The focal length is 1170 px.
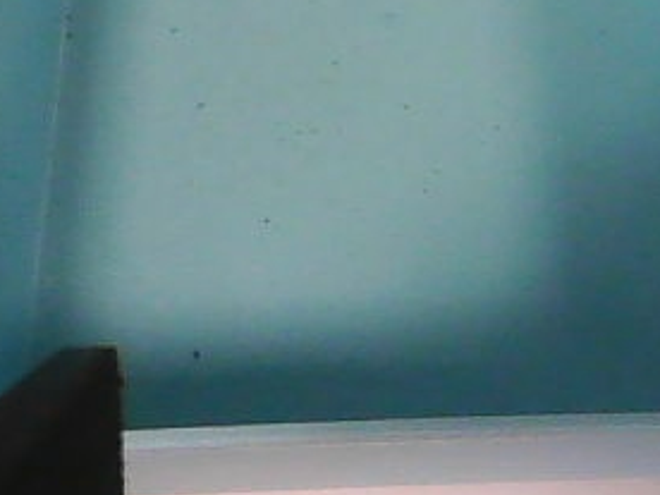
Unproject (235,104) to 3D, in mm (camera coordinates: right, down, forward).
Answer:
(-30, -46, 379)

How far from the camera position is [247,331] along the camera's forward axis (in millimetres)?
352

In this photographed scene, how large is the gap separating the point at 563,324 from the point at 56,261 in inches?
5.99

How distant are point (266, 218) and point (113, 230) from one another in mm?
46

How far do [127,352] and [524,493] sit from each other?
0.398 feet

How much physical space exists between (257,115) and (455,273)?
0.269 feet

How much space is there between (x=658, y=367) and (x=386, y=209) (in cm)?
9.4

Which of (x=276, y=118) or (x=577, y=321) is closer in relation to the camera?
(x=577, y=321)

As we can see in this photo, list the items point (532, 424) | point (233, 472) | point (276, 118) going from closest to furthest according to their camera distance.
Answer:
point (532, 424), point (233, 472), point (276, 118)

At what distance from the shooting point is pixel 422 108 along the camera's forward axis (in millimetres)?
376

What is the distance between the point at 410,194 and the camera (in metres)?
0.365

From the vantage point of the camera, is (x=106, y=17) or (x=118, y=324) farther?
(x=106, y=17)

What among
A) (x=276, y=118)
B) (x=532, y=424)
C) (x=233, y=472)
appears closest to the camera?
(x=532, y=424)

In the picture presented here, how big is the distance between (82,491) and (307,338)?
244mm

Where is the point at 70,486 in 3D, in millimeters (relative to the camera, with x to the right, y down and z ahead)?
(-22, 20, 104)

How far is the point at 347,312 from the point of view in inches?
13.89

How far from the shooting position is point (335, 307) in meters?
0.353

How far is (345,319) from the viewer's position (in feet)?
1.155

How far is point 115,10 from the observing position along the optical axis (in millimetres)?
396

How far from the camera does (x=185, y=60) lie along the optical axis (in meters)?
0.386

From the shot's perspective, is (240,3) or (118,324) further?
(240,3)

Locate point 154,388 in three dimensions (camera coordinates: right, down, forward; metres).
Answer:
(-0.050, 0.040, 0.348)

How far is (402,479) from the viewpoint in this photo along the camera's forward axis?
343 mm
